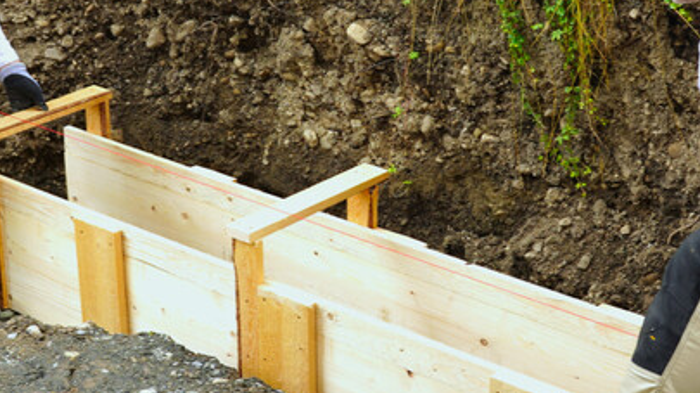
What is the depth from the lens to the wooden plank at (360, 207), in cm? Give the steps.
Opposite edges: (371, 186), (371, 228)
Physical size across the line of sight ~ 16.5 cm
Apparent size = 228 - 186 = 42 px
Focal length ~ 1120 px
Distance = focal length * physical size / apparent size = 1120 * 16.5 / 42 = 440.0 cm
